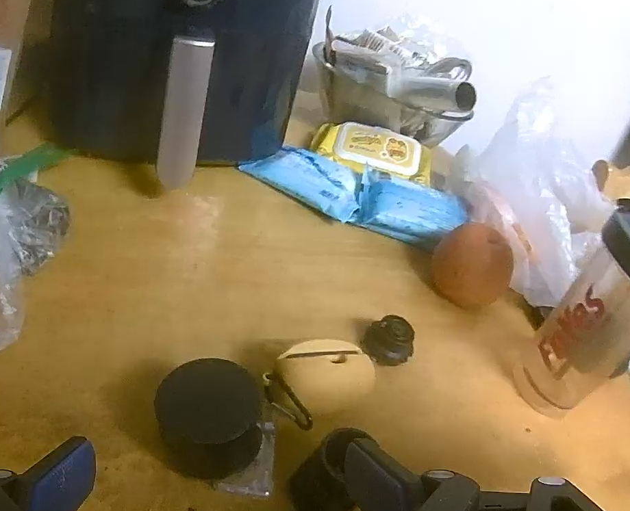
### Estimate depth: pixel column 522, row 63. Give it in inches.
36.1 in

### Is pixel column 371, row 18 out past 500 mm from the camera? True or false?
True

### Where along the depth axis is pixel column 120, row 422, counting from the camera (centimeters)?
27.3 cm

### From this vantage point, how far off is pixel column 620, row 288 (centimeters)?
32.3 cm

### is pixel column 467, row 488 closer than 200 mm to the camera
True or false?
True

